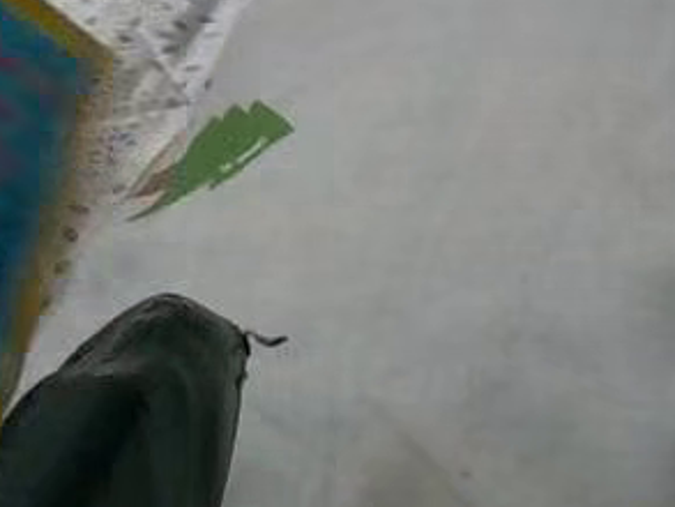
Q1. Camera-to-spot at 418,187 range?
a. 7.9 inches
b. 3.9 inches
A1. a

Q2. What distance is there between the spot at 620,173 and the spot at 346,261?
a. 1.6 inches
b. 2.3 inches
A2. b

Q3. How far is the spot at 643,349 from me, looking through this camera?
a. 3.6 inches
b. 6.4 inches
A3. b

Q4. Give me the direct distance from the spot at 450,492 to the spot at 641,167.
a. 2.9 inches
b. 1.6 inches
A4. a

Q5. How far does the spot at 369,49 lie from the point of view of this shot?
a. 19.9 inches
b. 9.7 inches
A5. b

